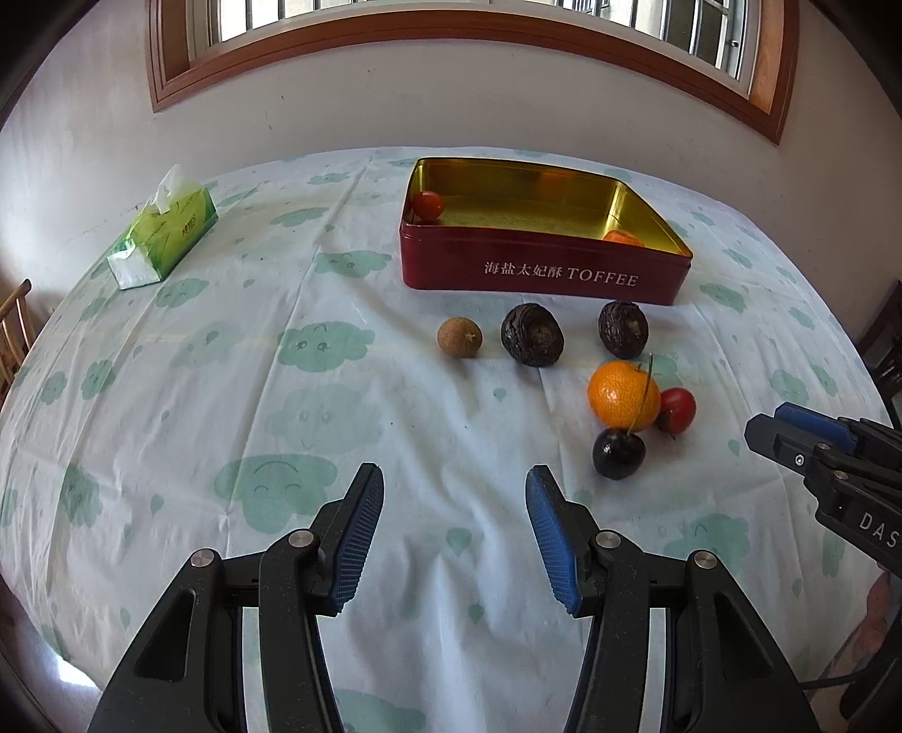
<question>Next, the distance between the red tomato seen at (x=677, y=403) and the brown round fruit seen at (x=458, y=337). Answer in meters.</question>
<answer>0.131m</answer>
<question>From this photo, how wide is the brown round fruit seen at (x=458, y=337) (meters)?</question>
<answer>0.026m</answer>
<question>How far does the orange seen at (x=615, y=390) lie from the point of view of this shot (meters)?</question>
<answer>0.160m</answer>
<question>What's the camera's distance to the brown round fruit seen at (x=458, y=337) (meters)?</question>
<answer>0.192m</answer>
